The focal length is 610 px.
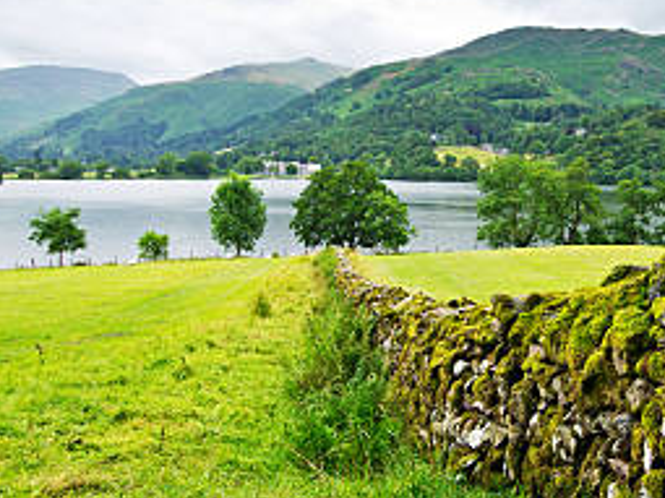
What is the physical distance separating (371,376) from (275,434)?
4.46ft

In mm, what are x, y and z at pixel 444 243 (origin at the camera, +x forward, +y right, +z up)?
(76340, 14797, 486)

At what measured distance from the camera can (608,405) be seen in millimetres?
3468

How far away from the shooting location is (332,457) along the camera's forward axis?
5.63m

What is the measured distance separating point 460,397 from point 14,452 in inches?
178

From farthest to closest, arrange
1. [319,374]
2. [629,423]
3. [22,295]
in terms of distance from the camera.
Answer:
[22,295], [319,374], [629,423]

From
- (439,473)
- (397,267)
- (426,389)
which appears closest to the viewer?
(439,473)

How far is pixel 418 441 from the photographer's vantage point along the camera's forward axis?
19.1ft

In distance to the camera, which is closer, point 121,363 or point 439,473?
point 439,473

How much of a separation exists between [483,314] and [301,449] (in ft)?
6.94

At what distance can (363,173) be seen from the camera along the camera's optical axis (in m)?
69.3

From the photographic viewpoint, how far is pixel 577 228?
2398 inches

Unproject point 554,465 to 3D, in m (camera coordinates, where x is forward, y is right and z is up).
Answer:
(3.85, 1.50, -1.46)

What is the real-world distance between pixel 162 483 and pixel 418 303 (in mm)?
3653

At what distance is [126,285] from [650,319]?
27.0 m

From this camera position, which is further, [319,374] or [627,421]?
[319,374]

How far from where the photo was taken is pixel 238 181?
7197 centimetres

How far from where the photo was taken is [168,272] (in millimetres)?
35514

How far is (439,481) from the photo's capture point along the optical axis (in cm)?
459

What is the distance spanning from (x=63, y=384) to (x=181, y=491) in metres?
5.08

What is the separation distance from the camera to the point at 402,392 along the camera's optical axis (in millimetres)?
6691

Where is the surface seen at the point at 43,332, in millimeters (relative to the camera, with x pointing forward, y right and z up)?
(16953, -6787, -2120)

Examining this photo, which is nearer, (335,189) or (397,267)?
(397,267)
